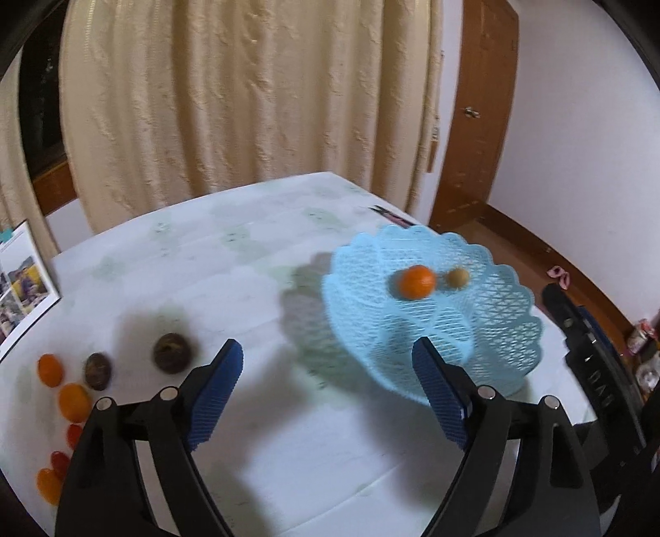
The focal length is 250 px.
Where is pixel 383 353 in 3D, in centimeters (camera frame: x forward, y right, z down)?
(21.4, 4.9, 7.1)

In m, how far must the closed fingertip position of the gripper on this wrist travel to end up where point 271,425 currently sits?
0.10

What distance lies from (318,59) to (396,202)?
624mm

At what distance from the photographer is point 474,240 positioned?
1.85 m

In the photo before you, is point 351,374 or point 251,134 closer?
point 351,374

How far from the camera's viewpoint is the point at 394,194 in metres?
0.94

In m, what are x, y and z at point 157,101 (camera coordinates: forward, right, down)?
(0.415, -0.421, -0.424)

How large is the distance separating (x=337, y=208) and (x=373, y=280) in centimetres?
19.7

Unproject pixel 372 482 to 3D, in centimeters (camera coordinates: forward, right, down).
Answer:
(13.4, 3.2, 15.0)

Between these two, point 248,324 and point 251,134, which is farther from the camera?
point 251,134

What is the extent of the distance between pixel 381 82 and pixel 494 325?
33.46 inches

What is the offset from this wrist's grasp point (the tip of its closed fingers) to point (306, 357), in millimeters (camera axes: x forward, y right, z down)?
(85, -18, 40)

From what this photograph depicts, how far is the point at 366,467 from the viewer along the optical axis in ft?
0.47

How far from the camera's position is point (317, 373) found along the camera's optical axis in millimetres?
204

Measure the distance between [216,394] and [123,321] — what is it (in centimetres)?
24.3

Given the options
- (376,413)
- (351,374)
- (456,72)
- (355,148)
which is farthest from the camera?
(456,72)

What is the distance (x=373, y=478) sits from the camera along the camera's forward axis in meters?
0.14

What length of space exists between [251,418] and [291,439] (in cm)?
3.6

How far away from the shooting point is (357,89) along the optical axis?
25.45 inches

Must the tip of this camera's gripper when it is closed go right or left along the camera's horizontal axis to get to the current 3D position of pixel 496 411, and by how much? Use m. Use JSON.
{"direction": "right", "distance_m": 0.052}

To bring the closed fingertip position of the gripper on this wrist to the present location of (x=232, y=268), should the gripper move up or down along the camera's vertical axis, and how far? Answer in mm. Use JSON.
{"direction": "up", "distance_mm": 40}

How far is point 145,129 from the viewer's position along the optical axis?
1.213 ft

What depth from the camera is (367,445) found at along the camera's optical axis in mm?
157

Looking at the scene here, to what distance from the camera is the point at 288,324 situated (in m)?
0.24

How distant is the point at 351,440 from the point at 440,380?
0.394 feet

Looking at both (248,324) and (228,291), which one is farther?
(228,291)

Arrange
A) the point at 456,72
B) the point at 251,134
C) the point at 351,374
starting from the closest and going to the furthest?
1. the point at 351,374
2. the point at 251,134
3. the point at 456,72
